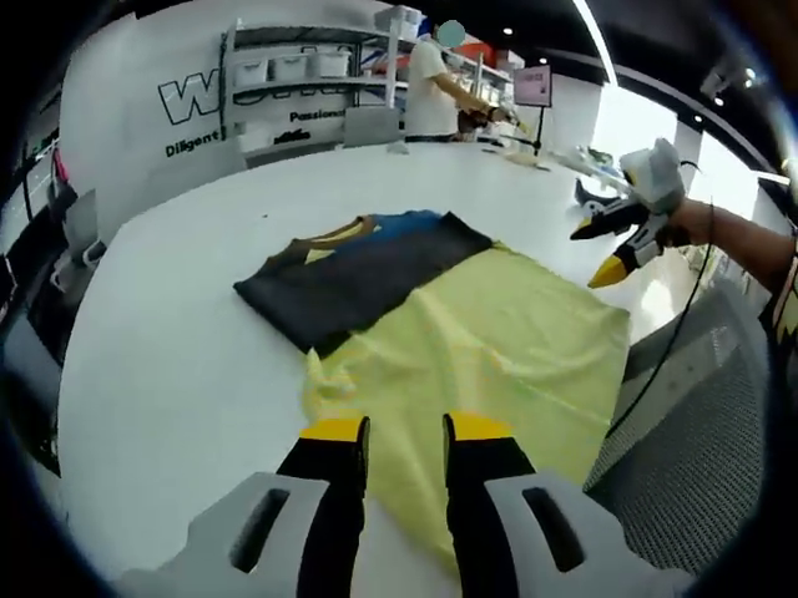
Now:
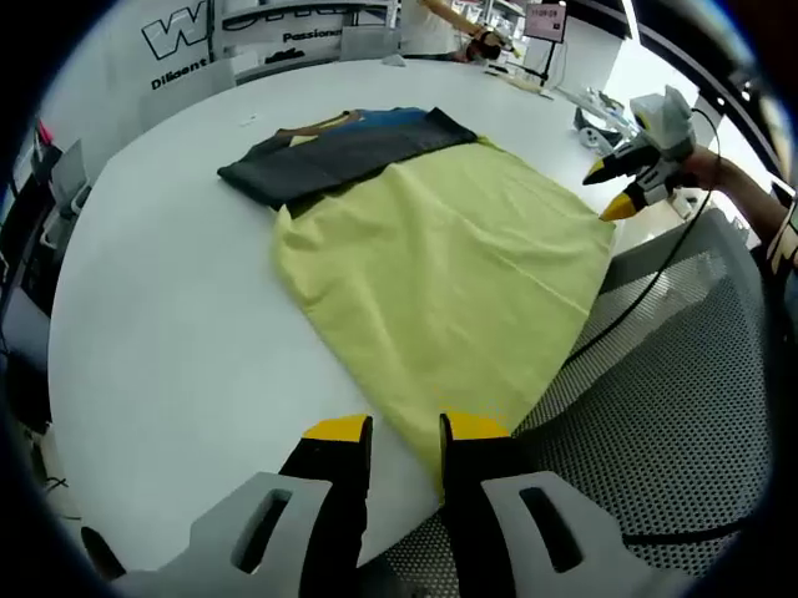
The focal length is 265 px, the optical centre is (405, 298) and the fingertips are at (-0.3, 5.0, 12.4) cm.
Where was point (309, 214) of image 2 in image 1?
[338, 358]
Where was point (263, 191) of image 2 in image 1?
[288, 327]
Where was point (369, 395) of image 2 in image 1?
[402, 526]
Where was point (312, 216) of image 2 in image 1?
[341, 361]
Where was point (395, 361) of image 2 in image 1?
[431, 500]
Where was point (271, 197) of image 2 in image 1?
[296, 340]
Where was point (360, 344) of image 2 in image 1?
[401, 488]
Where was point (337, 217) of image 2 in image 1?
[366, 361]
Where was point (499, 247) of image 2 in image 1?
[525, 375]
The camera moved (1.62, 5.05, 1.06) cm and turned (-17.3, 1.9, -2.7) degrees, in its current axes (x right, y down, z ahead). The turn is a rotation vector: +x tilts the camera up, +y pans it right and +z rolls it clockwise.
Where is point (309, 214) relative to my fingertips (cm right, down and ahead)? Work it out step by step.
Match in image 1: (338, 358)
Lens distortion: too large to triangulate
Depth ≈ 20.3 cm
Right of the camera ≈ -7.9 cm
Down from the camera ≈ -7.0 cm
Offset = (right, down, depth) − fingertips = (-7.9, -7.0, 20.3) − (-0.3, 5.0, 12.4) = (-7.6, -12.0, 7.9) cm
Would the fingertips close on that exact spot? no
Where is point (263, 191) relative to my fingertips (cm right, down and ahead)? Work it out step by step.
Match in image 1: (288, 327)
Lens distortion: too large to triangulate
Depth ≈ 20.0 cm
Right of the camera ≈ -12.8 cm
Down from the camera ≈ -9.7 cm
Offset = (right, down, depth) − fingertips = (-12.8, -9.7, 20.0) − (-0.3, 5.0, 12.4) = (-12.5, -14.7, 7.6) cm
Would the fingertips close on that exact spot? no
